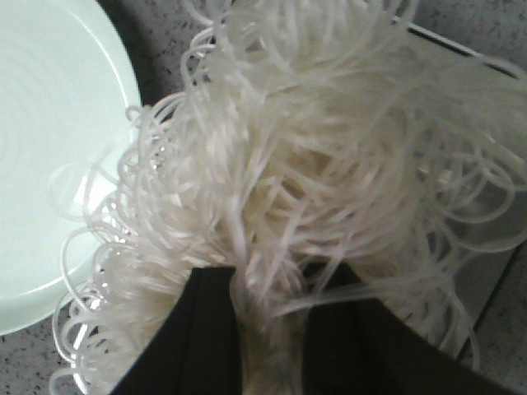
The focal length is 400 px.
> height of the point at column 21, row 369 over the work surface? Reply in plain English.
Measured up from the work surface, the point at column 21, row 369 is at 0.000 m.
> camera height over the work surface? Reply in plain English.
The camera is 0.191 m above the work surface.
